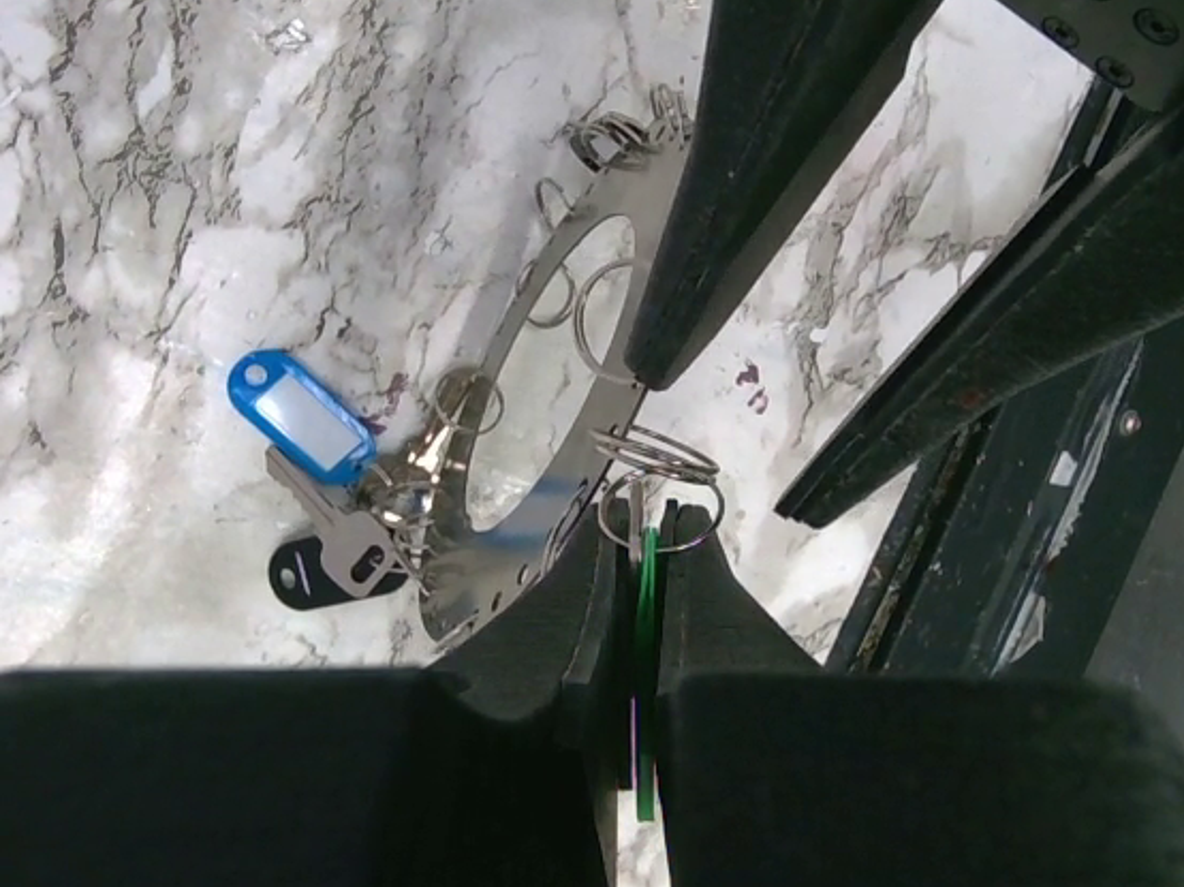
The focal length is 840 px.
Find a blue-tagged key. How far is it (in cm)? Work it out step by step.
Position in the image: (272, 387)
Opposite edges: (243, 360), (359, 476)
Apparent span = sqrt((359 - 243)^2 + (476 - 360)^2) = 164 px
Real span: about 4.8 cm
Distance = focal length * real span / apparent span = 840 * 4.8 / 164 = 24.6 cm
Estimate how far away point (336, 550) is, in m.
0.254
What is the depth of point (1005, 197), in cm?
35.6
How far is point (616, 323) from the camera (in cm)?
28.4
